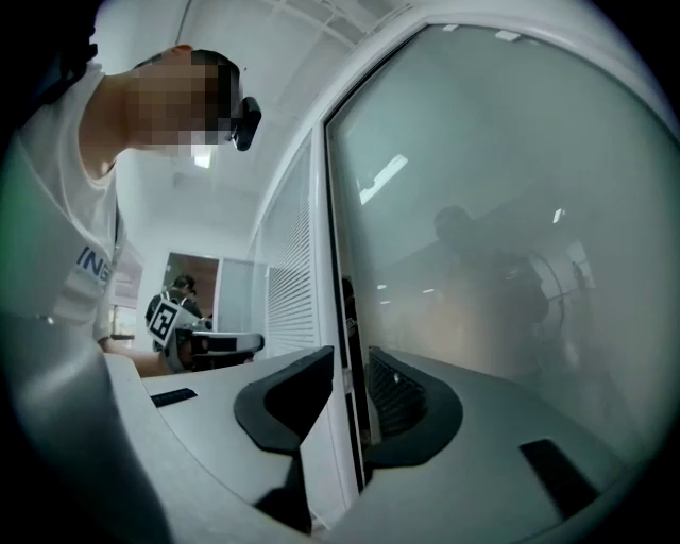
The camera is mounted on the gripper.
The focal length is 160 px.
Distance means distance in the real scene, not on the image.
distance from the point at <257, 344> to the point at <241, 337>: 1.1 inches
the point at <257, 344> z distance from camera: 8.2 inches
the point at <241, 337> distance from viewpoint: 8.1 inches
